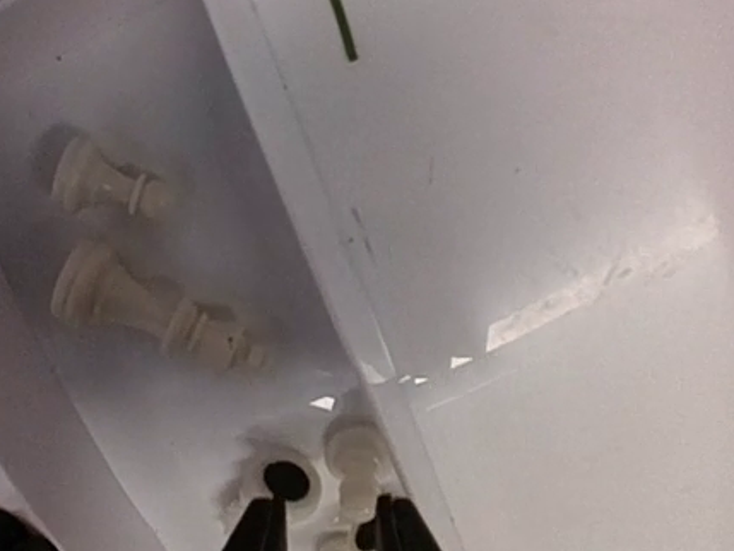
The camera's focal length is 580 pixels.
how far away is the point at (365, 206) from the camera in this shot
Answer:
114 mm
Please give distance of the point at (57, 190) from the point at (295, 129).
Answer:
49 mm
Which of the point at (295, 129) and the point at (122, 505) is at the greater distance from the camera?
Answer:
The point at (122, 505)
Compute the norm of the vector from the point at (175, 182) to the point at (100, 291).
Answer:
30 mm
